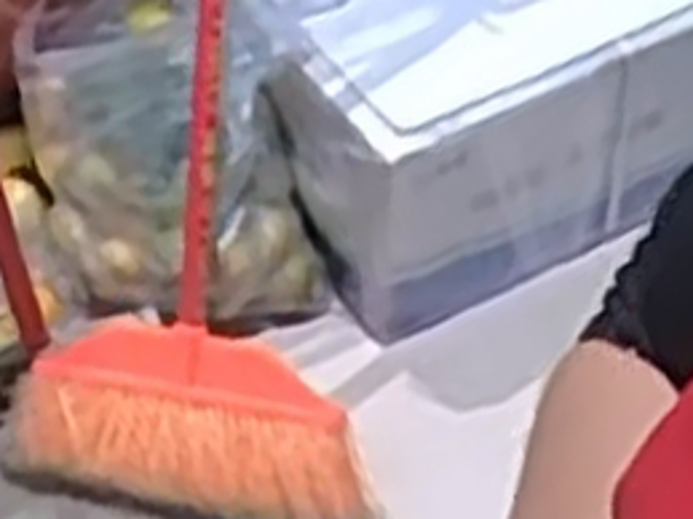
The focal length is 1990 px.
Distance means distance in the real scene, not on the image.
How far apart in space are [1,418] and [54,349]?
0.324ft

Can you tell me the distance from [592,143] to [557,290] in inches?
7.01

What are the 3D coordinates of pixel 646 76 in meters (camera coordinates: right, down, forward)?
(0.263, -0.161, 1.759)

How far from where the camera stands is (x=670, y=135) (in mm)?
1808

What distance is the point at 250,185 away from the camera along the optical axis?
5.943ft

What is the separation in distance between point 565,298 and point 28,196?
1.746 ft

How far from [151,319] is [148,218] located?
0.098 metres

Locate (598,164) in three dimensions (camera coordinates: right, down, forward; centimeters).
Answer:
(22.9, -8.6, 182.0)

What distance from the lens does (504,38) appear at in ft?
5.795

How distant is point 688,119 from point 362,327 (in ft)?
1.182

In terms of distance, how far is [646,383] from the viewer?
0.402m

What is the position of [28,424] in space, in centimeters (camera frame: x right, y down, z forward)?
(-28.3, 14.6, 175.5)

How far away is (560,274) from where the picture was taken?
1904 mm

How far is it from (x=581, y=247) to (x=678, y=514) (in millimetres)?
1647

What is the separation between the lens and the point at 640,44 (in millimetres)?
1746

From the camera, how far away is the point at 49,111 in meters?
1.885

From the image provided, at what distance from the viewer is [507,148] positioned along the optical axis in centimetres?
175.2

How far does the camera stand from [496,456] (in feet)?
5.796
